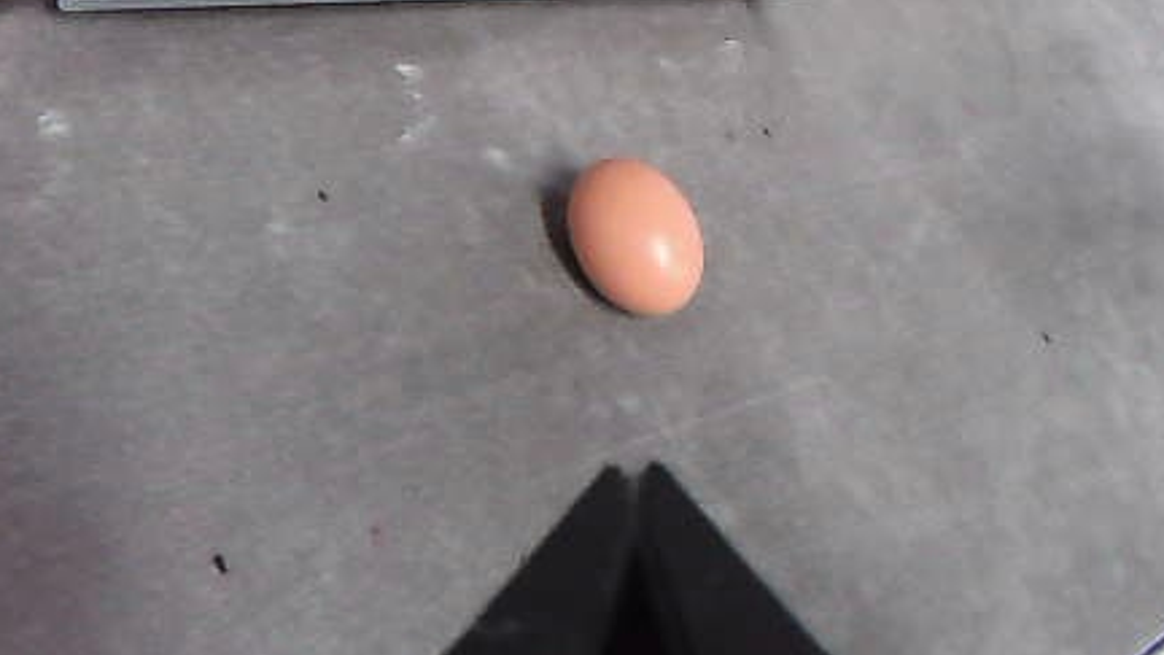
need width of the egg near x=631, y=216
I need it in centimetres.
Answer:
4.6 cm
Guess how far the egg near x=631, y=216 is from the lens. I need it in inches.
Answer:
16.7 in
